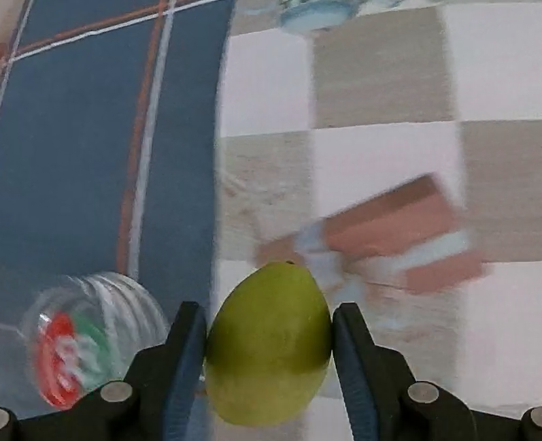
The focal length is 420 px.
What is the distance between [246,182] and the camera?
0.21 meters

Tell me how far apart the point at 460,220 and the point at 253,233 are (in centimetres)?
9.7

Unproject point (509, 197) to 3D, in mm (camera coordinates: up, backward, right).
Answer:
(9, -160, 104)

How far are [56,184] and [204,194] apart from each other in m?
0.13

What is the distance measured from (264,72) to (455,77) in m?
0.10

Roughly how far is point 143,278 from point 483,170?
184 mm

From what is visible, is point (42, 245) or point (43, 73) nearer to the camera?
point (42, 245)

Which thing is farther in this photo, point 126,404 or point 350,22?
point 350,22

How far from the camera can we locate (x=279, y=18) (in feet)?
0.70

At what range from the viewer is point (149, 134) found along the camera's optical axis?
0.24m

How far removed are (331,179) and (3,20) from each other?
1.842 feet

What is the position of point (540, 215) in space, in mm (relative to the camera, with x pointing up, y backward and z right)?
(1, -154, 117)

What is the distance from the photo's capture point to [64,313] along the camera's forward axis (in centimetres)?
15.9

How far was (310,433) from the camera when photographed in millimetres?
179

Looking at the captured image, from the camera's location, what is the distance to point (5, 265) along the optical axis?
0.28 m

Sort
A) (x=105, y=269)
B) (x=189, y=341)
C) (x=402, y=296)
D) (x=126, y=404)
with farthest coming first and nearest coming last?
1. (x=105, y=269)
2. (x=402, y=296)
3. (x=189, y=341)
4. (x=126, y=404)

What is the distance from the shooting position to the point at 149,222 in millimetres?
231

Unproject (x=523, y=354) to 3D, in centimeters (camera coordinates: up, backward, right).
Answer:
(-5.9, -15.0, 10.8)

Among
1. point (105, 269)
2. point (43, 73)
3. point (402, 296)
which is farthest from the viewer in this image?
point (43, 73)

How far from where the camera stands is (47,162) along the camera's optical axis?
0.28 metres

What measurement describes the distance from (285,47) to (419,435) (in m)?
0.19

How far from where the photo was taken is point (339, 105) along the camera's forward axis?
0.19 meters
